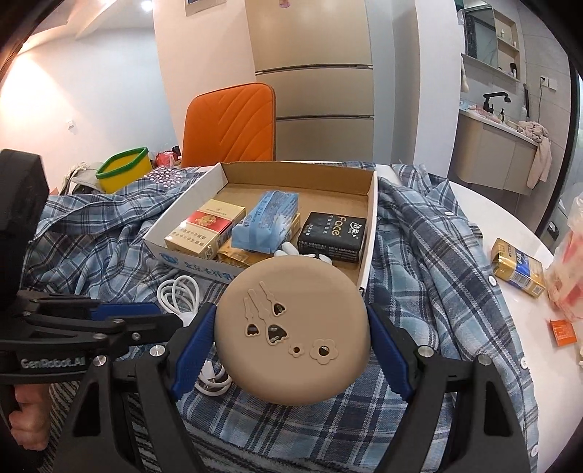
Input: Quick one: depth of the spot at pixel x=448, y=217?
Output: 8.6 in.
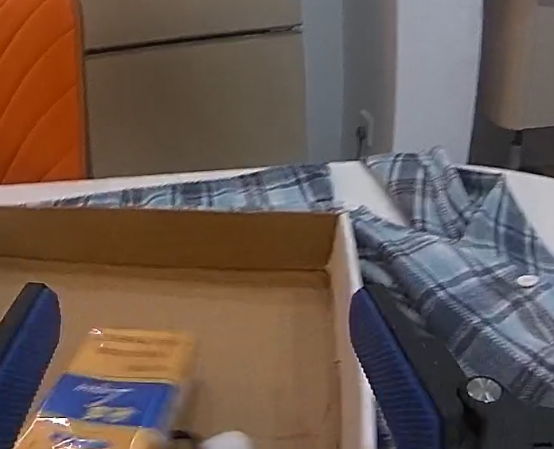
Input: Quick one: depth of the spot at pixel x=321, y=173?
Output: 15.3 in.
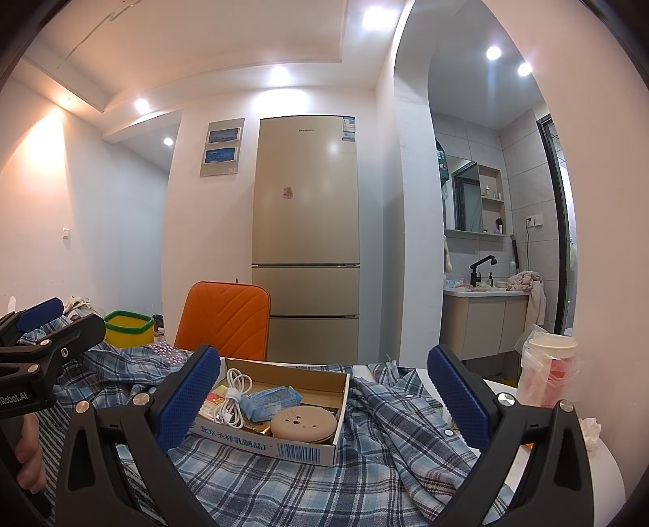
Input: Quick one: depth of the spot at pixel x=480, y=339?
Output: 49.6 in.
